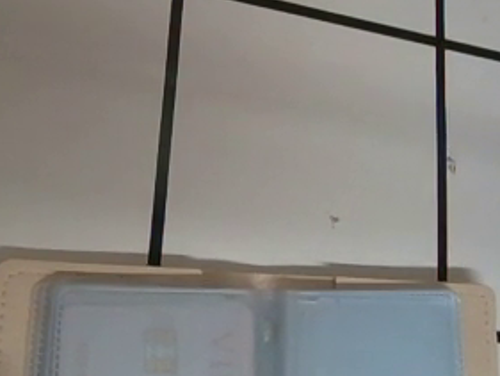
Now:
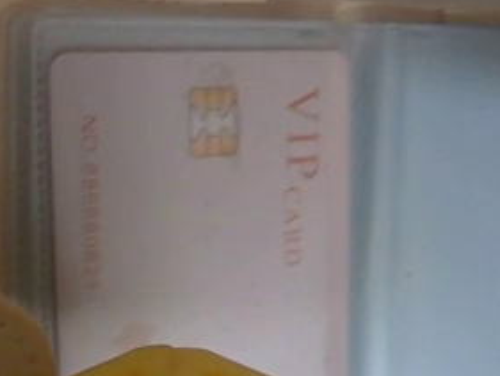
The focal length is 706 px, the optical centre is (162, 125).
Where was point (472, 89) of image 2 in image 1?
[352, 334]
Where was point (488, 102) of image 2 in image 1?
[366, 343]
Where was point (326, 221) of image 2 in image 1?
out of view
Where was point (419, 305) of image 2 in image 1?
out of view
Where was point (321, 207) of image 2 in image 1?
out of view
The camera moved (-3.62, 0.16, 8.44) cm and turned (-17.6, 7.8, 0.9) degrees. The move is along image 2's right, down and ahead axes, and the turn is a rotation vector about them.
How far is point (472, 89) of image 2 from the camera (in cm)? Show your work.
In image 1: (352, 334)
Lens distortion: small
With the camera's turn undone = (352, 334) rotated by (17.6, -7.8, -0.9) degrees = (247, 107)
Shift in x = 247 − 472 = -225 px
Pixels from centre = 247 − 162 = 85 px
Depth = (focal length × move right − pixels from centre × move ahead) ÷ shift = (706 × (-3.62) − 85 × 8.44) ÷ (-225) = (-2555.72 − 717.4) ÷ (-225) = -3273.12 ÷ (-225) = 14.5 cm
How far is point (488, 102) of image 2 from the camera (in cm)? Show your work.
In image 1: (366, 343)
Lens distortion: small
With the camera's turn undone = (366, 343) rotated by (17.6, -7.8, -0.9) degrees = (260, 114)
Shift in x = 260 − 488 = -228 px
Pixels from centre = 260 − 162 = 98 px
Depth = (focal length × move right − pixels from centre × move ahead) ÷ shift = (706 × (-3.62) − 98 × 8.44) ÷ (-228) = (-2555.72 − 827.12) ÷ (-228) = -3382.84 ÷ (-228) = 14.8 cm
